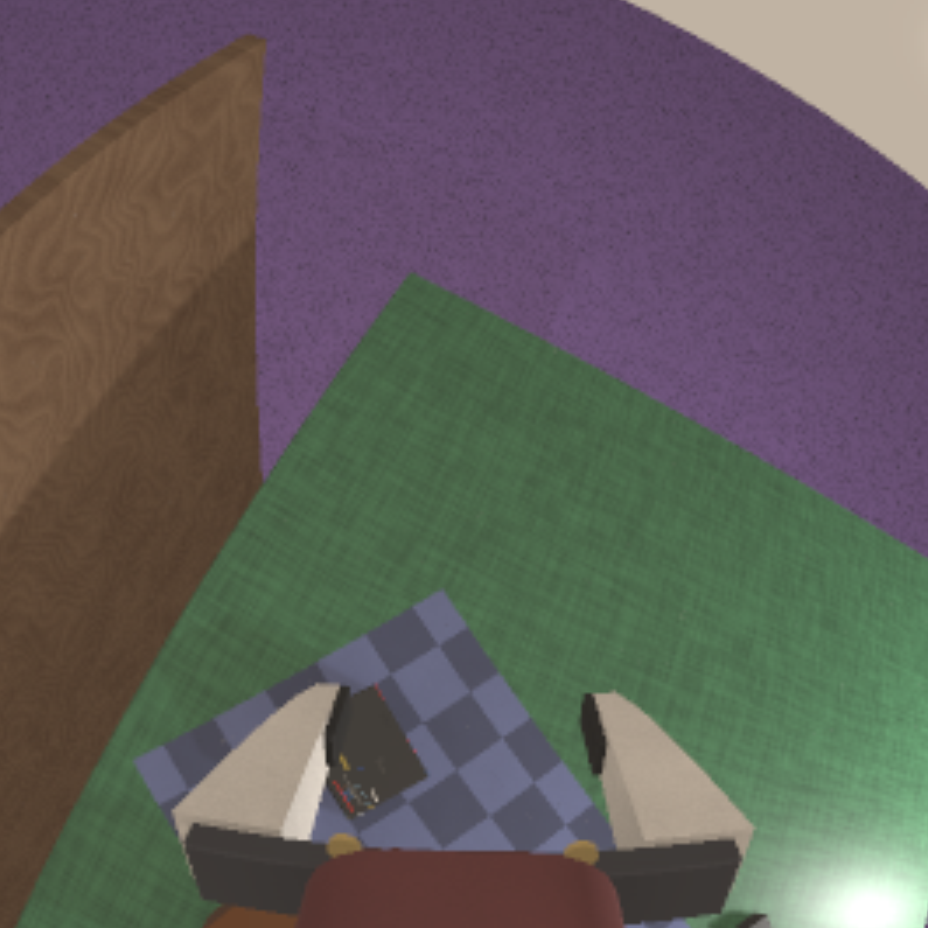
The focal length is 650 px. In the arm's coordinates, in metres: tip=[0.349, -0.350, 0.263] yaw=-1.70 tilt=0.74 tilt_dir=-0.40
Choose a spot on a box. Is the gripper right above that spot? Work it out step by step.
Box: at (372, 758)
Going straight down, the gripper lands at: (358, 744)
Offset right in the picture ~ 0.009 m
Offset up in the picture ~ -0.008 m
Picture right, in the arm's axes = (cos(yaw), sin(yaw)) = (cos(-1.70), sin(-1.70)) = (-0.129, -0.992)
Picture up, in the arm's axes = (-sin(yaw), cos(yaw)) = (0.992, -0.129)
Move = offset right * picture right + offset up * picture up = 0.009 * (-0.129, -0.992) + (-0.008) * (0.992, -0.129) = (-0.009, -0.008) m
Target = tip + move = (0.349, -0.350) + (-0.009, -0.008) = (0.340, -0.358) m
Distance to move = sqrt((-0.009)**2 + (-0.008)**2) = 0.012 m
Lined up (within 0.02 m)? 0.012 < 0.02, so yes
